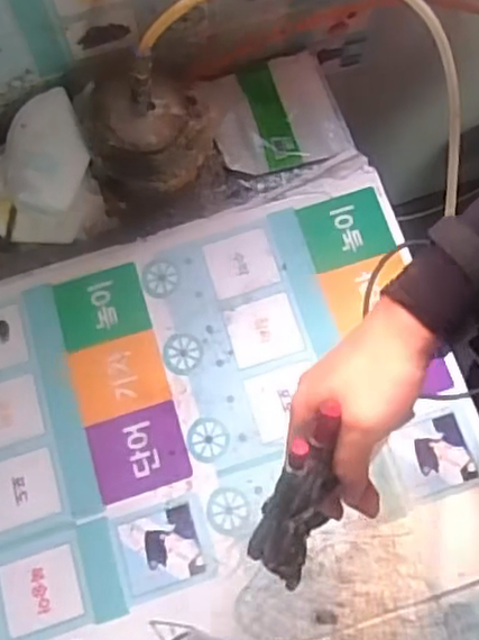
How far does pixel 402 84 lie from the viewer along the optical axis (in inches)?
35.98

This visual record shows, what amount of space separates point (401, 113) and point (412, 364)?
621 mm

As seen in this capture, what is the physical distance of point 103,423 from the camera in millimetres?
713

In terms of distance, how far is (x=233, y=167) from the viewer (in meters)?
0.748

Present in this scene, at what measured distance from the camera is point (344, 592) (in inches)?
26.77

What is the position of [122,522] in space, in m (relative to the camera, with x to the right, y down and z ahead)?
(-0.106, 0.179, 0.697)

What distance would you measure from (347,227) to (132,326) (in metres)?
0.240

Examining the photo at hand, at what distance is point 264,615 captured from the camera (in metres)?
0.679

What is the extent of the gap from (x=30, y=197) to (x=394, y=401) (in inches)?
16.59

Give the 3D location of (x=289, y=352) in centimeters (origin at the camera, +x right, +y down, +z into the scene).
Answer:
(4.9, 2.8, 72.2)

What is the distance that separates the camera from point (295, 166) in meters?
0.762

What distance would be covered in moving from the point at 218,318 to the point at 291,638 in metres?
0.286

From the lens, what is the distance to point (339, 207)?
0.746 metres

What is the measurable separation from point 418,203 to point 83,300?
101.5cm

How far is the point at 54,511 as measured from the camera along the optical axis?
700 mm

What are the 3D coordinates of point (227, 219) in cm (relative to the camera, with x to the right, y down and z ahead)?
(-1.3, -10.7, 74.6)

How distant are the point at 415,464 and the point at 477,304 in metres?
0.277

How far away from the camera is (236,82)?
2.600 feet
